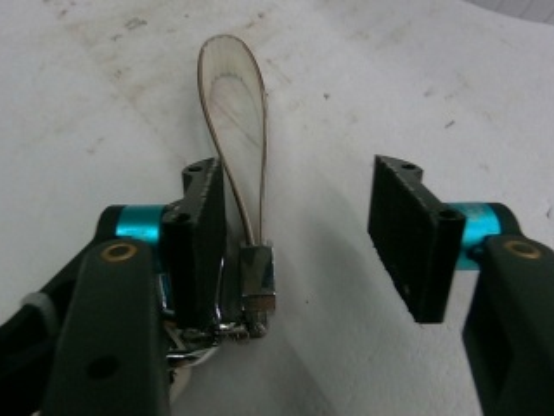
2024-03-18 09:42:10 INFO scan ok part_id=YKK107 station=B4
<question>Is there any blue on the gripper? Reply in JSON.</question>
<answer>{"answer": "yes"}</answer>
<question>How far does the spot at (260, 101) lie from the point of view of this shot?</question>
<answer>0.13 m</answer>
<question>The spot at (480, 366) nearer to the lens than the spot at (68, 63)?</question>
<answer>yes</answer>
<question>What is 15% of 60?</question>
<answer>15% of 60 is 9.</answer>
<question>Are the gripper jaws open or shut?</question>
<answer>Open</answer>
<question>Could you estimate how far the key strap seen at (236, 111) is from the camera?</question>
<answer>0.13 m</answer>
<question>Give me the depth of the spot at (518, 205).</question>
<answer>0.12 m</answer>
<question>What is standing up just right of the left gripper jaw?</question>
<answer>It is a thin, pale loop with brownish edges, held in a shiny metal clasp.</answer>
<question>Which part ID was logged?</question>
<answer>YKK107</answer>
